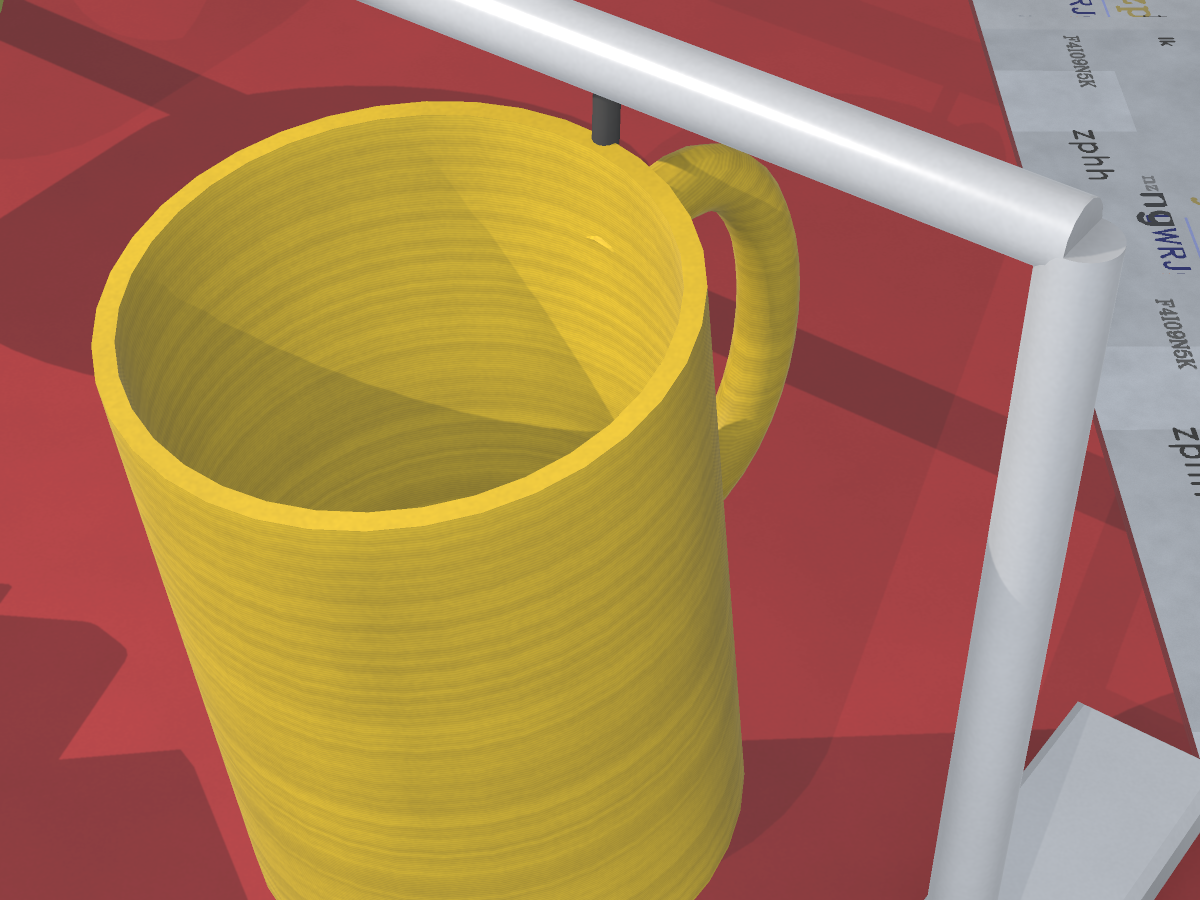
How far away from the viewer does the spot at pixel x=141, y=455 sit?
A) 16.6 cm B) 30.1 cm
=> B) 30.1 cm
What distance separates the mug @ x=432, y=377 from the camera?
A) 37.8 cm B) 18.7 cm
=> A) 37.8 cm
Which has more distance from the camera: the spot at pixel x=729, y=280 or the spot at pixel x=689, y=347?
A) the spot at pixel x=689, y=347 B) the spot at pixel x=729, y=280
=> B) the spot at pixel x=729, y=280
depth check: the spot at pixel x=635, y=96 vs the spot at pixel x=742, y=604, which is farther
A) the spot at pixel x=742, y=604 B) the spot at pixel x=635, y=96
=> A) the spot at pixel x=742, y=604
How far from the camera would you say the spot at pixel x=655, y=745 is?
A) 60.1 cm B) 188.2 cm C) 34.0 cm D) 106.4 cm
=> C) 34.0 cm
